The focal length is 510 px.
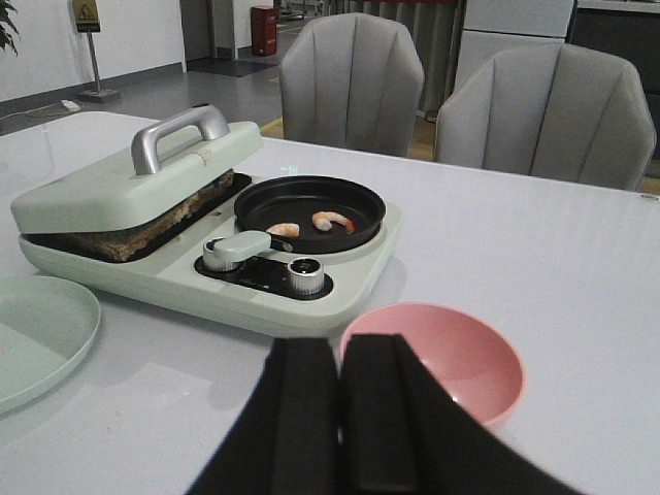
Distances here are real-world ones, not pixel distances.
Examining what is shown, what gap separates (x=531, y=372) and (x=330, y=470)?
0.421 meters

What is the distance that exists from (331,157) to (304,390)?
85.7 centimetres

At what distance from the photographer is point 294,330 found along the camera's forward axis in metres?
0.419

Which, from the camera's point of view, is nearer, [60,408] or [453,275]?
[60,408]

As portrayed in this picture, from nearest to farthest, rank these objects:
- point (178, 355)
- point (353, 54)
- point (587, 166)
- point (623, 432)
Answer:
point (623, 432) < point (178, 355) < point (587, 166) < point (353, 54)

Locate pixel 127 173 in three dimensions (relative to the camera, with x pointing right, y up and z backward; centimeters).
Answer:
(-19.0, 5.9, -48.6)

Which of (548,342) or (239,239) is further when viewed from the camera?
(548,342)

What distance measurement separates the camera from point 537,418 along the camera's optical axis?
1.305ft

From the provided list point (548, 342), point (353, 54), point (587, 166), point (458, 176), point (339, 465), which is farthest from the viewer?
point (353, 54)

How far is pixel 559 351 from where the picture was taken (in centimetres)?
47.1

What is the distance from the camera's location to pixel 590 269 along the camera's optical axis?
1.993 ft

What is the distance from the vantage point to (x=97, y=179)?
1.600ft

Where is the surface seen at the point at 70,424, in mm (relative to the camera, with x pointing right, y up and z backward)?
(-190, -140, -379)

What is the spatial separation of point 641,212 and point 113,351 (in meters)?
0.736

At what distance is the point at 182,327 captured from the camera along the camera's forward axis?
48.1cm

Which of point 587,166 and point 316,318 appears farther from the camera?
point 587,166

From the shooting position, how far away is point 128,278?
0.464m

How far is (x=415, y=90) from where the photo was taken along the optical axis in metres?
1.662

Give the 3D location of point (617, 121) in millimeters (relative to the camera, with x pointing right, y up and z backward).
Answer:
(644, 254, -1137)

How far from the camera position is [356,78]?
1797mm

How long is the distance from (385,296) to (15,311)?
36.0cm

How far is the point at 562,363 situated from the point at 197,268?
1.109 feet

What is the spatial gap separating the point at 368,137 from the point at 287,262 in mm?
1429
